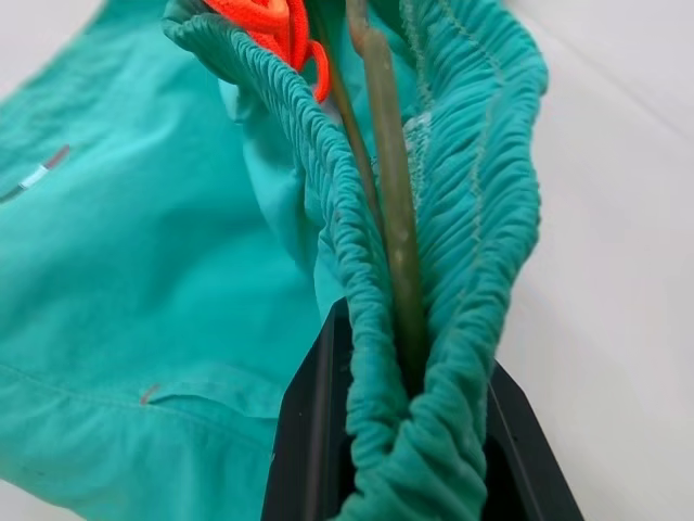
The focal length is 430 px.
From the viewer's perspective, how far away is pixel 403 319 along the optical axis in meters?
0.07

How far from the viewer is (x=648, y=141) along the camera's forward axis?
0.849 feet

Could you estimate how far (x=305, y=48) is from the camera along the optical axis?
0.376 ft

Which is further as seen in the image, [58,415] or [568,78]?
[568,78]

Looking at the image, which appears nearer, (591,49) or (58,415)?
(58,415)

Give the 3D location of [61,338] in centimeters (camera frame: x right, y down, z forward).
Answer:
(-10.2, 2.8, 15.5)

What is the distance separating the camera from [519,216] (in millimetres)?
64

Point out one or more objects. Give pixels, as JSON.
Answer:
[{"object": "thin wire hanger", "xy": [393, 229]}]

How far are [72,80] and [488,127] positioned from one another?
20.9 centimetres

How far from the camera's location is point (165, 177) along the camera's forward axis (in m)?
0.18

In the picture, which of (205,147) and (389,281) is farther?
(205,147)

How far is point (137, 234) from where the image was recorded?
167 mm

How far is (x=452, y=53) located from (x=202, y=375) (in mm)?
127

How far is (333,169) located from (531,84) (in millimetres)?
40

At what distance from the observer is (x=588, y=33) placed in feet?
0.93

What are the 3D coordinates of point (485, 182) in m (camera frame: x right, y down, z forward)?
(0.024, -0.013, 0.072)

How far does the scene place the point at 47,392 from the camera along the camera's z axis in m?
0.15

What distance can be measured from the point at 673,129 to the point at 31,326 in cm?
35.5
